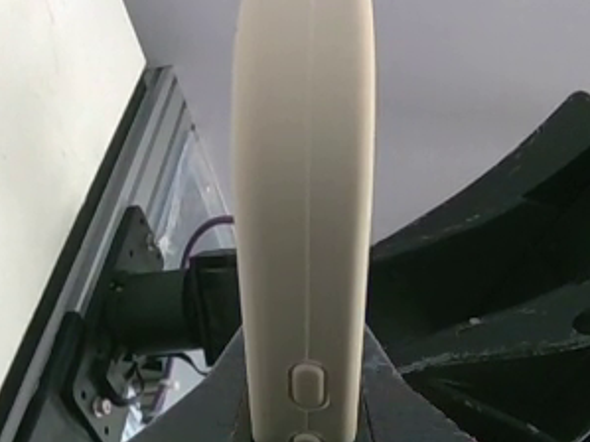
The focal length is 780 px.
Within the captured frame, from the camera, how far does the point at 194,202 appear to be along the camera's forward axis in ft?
2.634

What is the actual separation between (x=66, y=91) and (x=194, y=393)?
0.505m

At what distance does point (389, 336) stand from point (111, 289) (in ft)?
1.168

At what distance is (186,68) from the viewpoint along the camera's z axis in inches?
31.50

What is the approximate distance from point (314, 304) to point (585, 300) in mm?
151

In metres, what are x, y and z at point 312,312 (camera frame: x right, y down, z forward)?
(0.002, 0.009, 0.077)

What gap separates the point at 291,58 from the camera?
2.62 inches

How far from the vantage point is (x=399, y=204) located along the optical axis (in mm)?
891

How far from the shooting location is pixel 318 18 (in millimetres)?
69

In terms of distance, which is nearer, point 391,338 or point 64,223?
point 391,338

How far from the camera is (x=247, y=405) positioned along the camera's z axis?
0.097m

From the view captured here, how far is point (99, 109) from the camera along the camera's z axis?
0.622m

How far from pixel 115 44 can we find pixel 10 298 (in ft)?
0.933

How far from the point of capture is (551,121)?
9.77 inches

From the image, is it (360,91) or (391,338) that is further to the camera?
(391,338)

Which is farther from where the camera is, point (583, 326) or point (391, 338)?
point (391, 338)

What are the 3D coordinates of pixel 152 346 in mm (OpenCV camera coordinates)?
(-103, 91, 562)

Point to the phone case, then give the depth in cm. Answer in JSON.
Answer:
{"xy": [306, 111], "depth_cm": 6.7}
